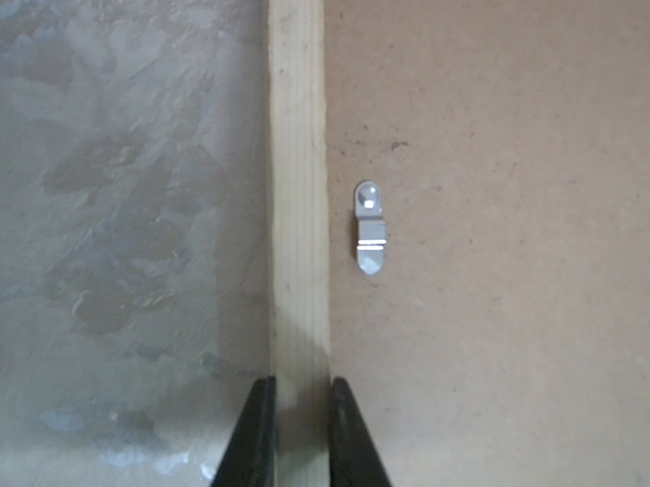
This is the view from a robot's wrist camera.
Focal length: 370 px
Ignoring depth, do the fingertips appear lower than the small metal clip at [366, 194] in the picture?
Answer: Yes.
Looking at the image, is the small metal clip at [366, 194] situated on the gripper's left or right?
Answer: Right.
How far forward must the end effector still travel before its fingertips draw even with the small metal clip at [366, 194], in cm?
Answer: 4.0 cm.
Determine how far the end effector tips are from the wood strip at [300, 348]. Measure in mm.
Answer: 14 mm.
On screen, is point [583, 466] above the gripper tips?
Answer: No.
